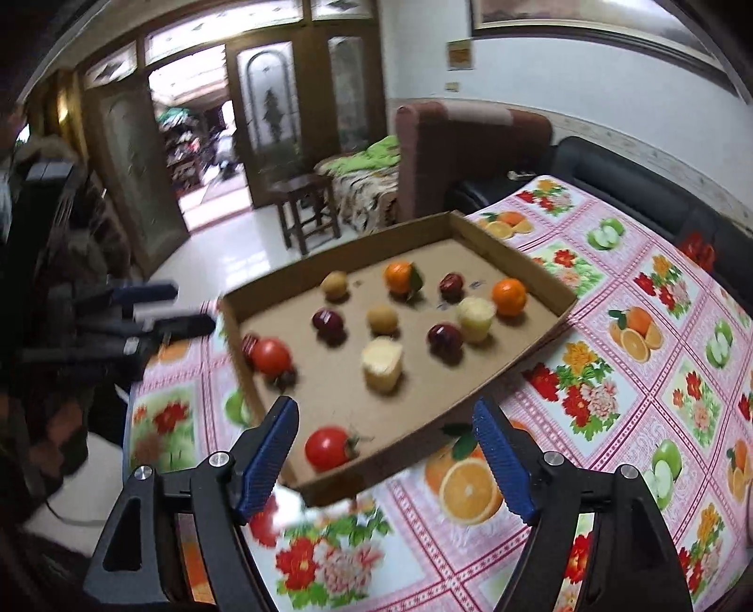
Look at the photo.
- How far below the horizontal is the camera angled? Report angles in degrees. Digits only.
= 44
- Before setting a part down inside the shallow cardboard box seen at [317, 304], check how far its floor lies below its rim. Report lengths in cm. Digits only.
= 3.0
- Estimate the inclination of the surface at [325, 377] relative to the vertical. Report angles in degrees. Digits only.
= 88
